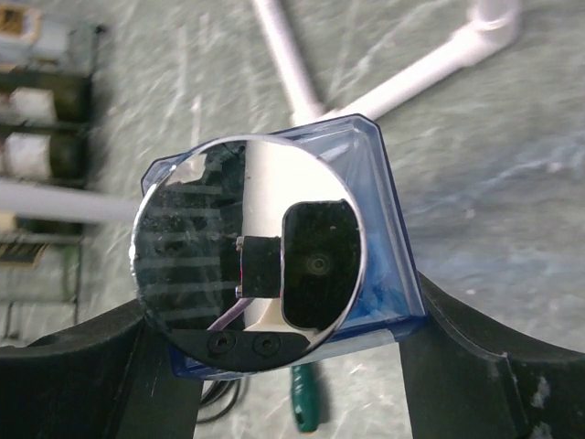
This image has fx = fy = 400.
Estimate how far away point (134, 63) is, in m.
0.583
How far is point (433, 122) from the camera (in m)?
0.367
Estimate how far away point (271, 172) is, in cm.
9.0
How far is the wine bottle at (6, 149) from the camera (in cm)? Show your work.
Actual span ≈ 6.8 cm
Edges: (4, 174), (9, 125)
Apparent span = √((9 - 4)² + (174 - 125)²) = 49 px
Distance = focal length × actual span / apparent span = 400 × 6.8 / 49 = 55.5 cm
